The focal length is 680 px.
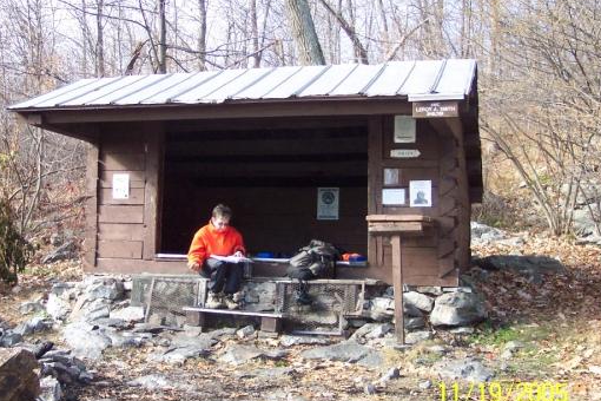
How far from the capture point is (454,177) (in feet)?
26.7

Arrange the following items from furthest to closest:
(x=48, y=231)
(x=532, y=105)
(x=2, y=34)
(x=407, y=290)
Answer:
(x=2, y=34), (x=48, y=231), (x=532, y=105), (x=407, y=290)

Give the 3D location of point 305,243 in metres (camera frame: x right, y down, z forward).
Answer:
(0.10, 0.81, 12.77)

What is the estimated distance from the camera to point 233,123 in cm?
1007

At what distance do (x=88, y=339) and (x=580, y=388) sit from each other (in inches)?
201

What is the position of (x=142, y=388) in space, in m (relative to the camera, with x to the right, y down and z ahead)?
(-1.35, 1.60, 5.73)

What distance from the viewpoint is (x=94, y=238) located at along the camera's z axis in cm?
928

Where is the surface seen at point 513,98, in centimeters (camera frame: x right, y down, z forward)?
(449, -215, 1439)

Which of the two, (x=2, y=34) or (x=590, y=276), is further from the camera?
(x=2, y=34)

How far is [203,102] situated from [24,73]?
11910mm

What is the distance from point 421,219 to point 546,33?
6.91m

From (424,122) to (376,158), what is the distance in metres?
0.74

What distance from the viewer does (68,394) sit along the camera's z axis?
5.33 meters

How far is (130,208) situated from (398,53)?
15656 millimetres

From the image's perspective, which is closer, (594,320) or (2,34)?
(594,320)

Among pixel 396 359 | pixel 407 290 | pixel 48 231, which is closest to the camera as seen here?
pixel 396 359

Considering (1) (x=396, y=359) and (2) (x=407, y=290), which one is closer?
(1) (x=396, y=359)

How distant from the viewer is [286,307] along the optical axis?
814 cm

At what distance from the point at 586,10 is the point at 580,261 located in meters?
4.86

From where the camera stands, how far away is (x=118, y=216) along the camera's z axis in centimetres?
924

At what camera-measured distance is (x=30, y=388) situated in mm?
3937

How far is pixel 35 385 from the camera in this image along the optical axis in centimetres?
398

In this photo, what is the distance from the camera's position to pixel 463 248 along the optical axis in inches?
415
